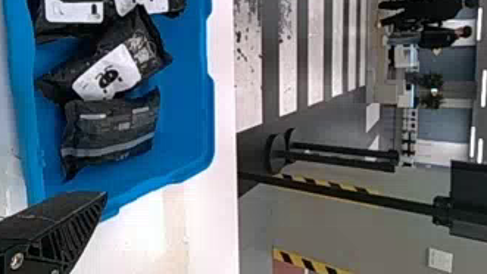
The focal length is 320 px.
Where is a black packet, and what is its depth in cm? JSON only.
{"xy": [111, 125], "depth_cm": 32.4}
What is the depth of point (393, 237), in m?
2.140
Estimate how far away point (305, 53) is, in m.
3.204
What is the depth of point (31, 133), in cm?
23.9
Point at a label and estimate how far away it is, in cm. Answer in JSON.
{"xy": [114, 75], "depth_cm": 33.7}
